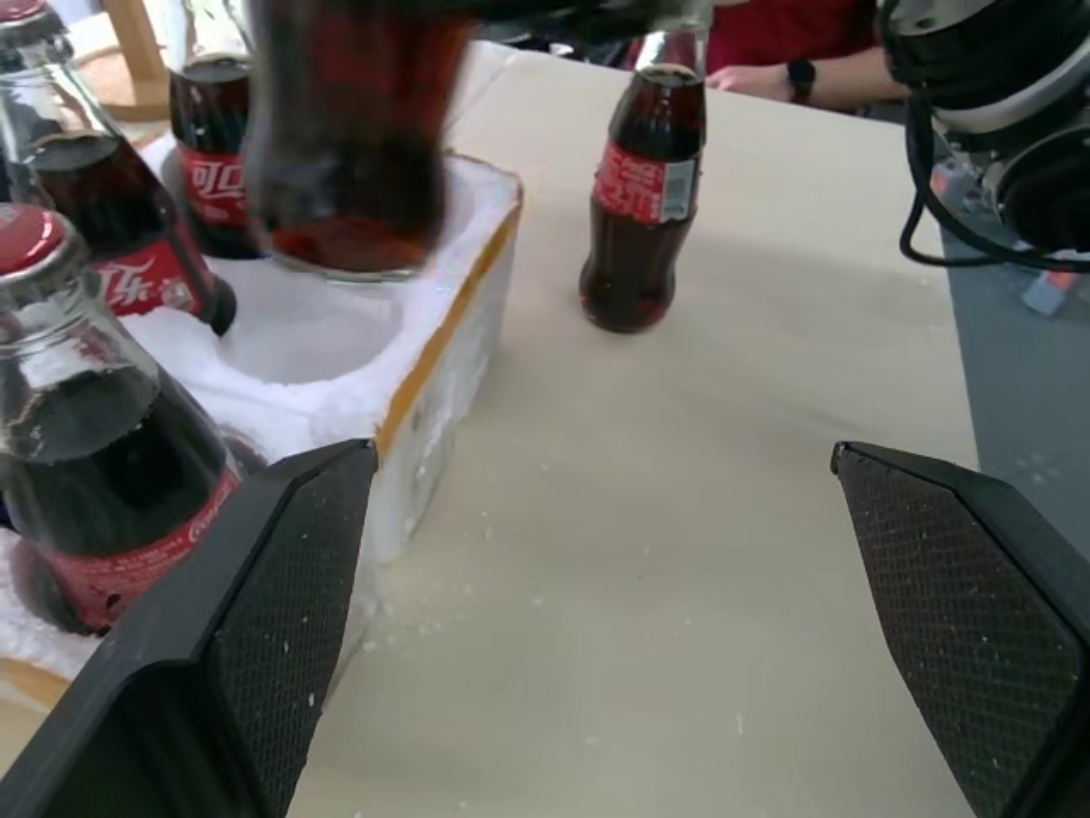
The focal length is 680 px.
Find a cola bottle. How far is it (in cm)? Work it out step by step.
Position in the image: (649, 171)
Edges: (598, 171), (696, 185)
Size in the image = √((696 − 598)² + (185 − 171)²) = 99 px
Real size ≈ 4.9 cm
Depth = focal length × real size / size in the image = 680 × 4.9 / 99 = 33.7 cm
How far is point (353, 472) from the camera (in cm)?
9.4
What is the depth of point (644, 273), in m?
0.361
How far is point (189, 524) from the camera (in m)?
0.165
